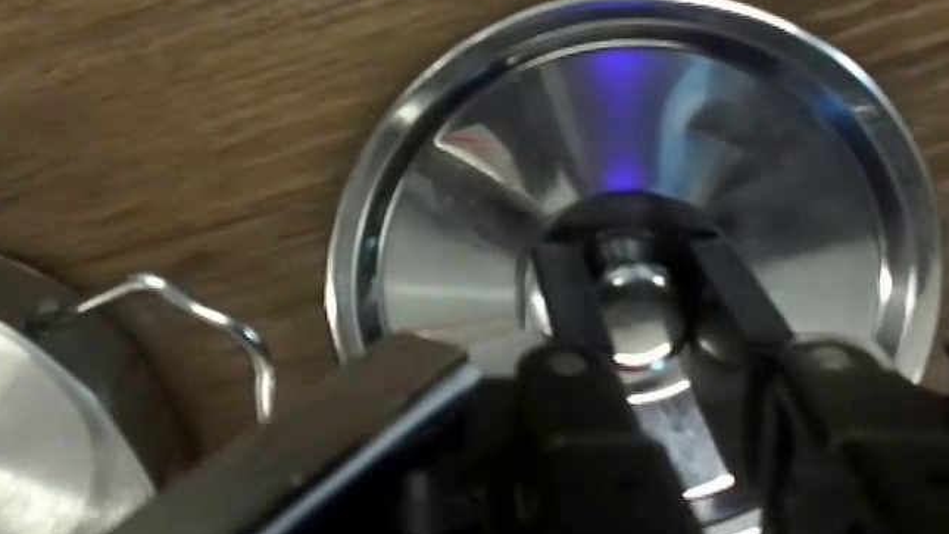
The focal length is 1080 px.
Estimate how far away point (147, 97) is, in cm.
17.9
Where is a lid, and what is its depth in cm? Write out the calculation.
Position in the image: (665, 94)
Edge pixels: (351, 177), (932, 187)
Apparent size = sqrt((932 - 351)**2 + (187 - 177)**2) = 581 px
True size ~ 9.3 cm
Depth = focal length * true size / apparent size = 1080 * 9.3 / 581 = 17.3 cm
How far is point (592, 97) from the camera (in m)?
0.169
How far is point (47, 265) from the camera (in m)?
0.189
